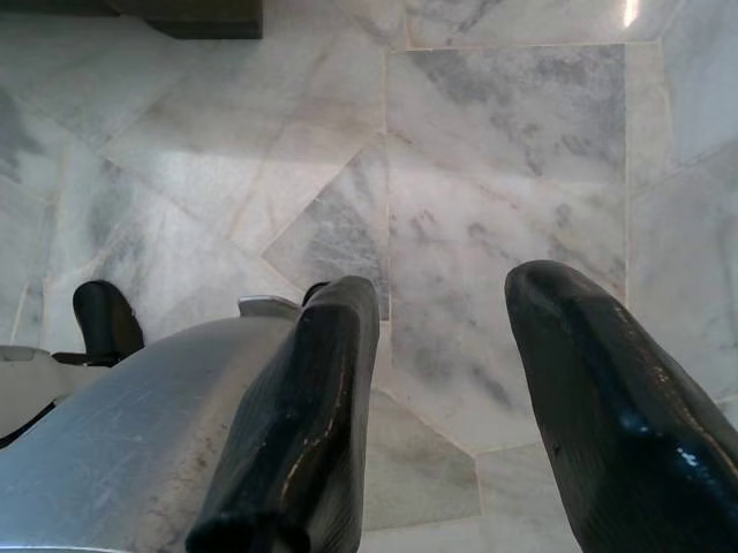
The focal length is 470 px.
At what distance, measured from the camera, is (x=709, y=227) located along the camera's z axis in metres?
0.646

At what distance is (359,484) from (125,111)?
2.327 ft

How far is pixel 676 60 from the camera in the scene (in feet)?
2.095

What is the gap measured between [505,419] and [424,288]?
216 millimetres

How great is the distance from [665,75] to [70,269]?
34.41 inches

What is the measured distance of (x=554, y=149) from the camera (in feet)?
2.109

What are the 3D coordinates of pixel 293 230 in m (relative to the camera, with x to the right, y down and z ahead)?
(-0.100, -0.051, 0.648)

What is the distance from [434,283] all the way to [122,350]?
16.88 inches

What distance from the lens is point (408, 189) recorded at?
644 millimetres

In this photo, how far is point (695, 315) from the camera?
652 mm

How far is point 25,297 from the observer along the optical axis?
0.654 metres

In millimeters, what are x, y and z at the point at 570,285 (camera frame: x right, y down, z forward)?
(35, 3, 79)

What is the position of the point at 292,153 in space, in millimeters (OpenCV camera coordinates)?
(-101, -158, 644)

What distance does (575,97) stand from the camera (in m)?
0.640

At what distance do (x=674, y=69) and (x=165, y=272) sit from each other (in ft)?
2.501

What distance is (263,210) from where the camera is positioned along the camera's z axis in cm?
64.7

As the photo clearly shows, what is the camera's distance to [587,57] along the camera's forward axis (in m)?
0.638

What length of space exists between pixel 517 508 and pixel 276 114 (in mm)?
650
